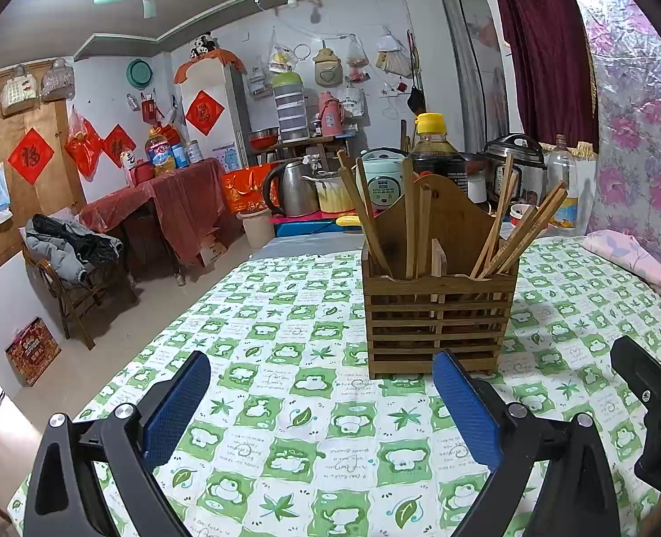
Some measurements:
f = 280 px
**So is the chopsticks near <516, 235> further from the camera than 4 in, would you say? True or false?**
True

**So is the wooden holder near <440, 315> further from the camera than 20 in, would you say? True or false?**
False

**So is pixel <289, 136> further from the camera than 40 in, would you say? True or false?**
True

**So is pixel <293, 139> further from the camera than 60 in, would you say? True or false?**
True

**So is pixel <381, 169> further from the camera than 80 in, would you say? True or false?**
False

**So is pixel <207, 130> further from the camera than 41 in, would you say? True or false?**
True

